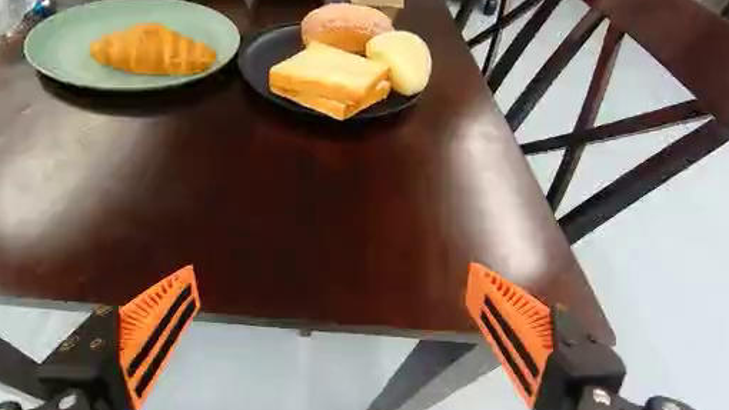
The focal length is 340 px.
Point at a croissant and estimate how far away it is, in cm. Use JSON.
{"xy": [156, 49], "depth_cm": 40.2}
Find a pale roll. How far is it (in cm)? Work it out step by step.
Position in the image: (402, 60)
Opposite edges: (387, 72), (425, 41)
Apparent size = sqrt((425 - 387)**2 + (72 - 41)**2) = 49 px
Physical size ~ 6.4 cm
Distance = focal length * physical size / apparent size = 340 * 6.4 / 49 = 44.4 cm
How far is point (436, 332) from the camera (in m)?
0.248
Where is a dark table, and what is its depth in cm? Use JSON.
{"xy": [292, 215], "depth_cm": 30.4}
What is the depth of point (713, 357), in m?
1.018
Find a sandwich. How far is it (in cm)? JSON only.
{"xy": [326, 76], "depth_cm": 37.3}
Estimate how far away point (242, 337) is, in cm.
87.9
